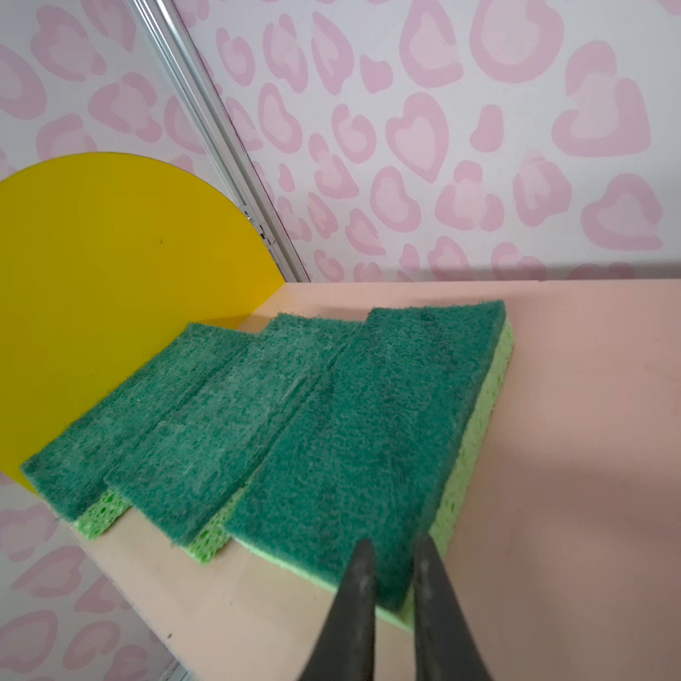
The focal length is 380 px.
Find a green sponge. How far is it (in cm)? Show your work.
Pixel: (367, 468)
Opposite edges: (310, 577), (475, 305)
Apparent size = √((475 − 310)² + (577 − 305)²) = 318 px
Physical size ≈ 11.3 cm
Depth = focal length × physical size / apparent size = 380 × 11.3 / 318 = 13.5 cm
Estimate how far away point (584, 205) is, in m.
0.33
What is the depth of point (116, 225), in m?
0.23
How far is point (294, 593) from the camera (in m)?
0.12
